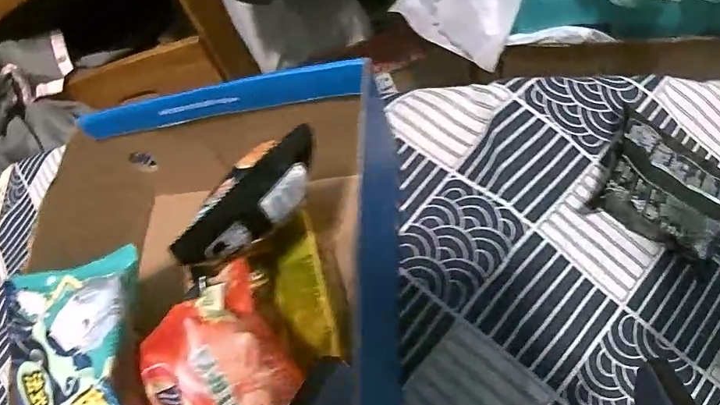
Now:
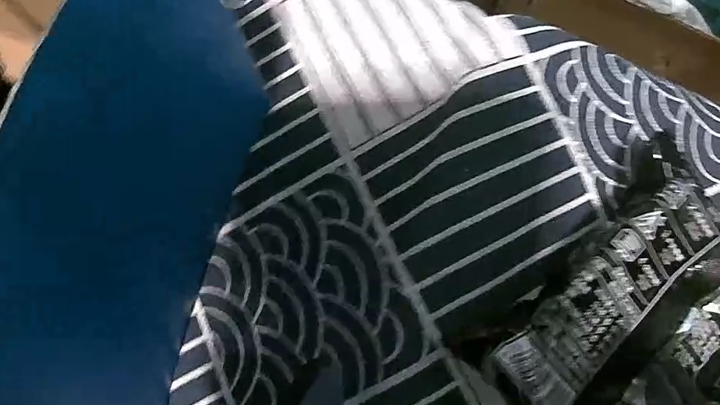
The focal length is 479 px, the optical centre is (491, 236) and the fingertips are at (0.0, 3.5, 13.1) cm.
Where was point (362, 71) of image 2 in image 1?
[440, 133]
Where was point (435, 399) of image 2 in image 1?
[539, 251]
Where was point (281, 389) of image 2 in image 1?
[466, 281]
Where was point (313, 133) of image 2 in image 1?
[431, 168]
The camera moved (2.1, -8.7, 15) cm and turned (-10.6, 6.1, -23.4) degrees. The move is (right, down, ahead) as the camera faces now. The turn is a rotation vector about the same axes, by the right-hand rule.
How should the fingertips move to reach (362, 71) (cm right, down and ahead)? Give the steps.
In image 1: (440, 133)
Lens distortion: too large to triangulate
Depth by eye ≈ 15.7 cm
Right of the camera ≈ -4.5 cm
Down from the camera ≈ -5.8 cm
From the fingertips = (right, down, depth) - fingertips = (-4.5, -5.8, 15.7) - (0.0, 3.5, 13.1) = (-4.5, -9.3, 2.6) cm
Between the fingers? no
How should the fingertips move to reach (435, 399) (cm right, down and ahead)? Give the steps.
In image 1: (539, 251)
Lens distortion: small
Corrected for the turn = (539, 251) rotated by (10.6, -6.1, 23.4) degrees = (497, 172)
Shift in y = 172 - 399 = -227 px
Pixels from centre = 172 - 236 = -64 px
Depth = (focal length · move down - pixels from centre · move ahead) / shift = (479 · (-8.7) - (-64) · 15) / (-227) = (-4167.3 - (-960)) / (-227) = -3207.3 / (-227) = 14.1 cm
Right of the camera ≈ -1.7 cm
Down from the camera ≈ 5.0 cm
From the fingertips = (right, down, depth) - fingertips = (-1.7, 5.0, 14.1) - (0.0, 3.5, 13.1) = (-1.7, 1.5, 1.0) cm
Between the fingers? maybe
